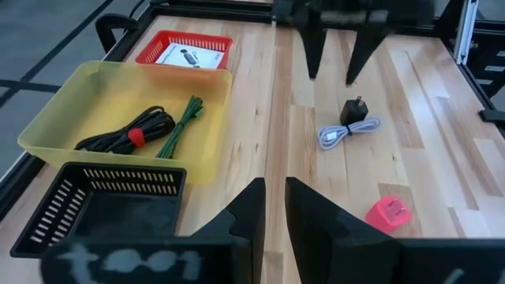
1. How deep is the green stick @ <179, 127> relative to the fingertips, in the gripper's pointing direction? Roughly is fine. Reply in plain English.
Close to 0.29m.
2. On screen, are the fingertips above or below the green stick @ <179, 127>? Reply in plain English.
In the image, the fingertips are below the green stick @ <179, 127>.
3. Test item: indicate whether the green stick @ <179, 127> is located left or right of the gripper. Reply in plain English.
My answer: left.
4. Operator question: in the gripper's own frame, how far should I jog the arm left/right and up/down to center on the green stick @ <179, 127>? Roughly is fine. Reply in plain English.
It's 0.13m left and 0.06m down.
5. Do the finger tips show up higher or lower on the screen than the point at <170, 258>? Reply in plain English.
In the 2D image, the finger tips appear higher than the point at <170, 258>.
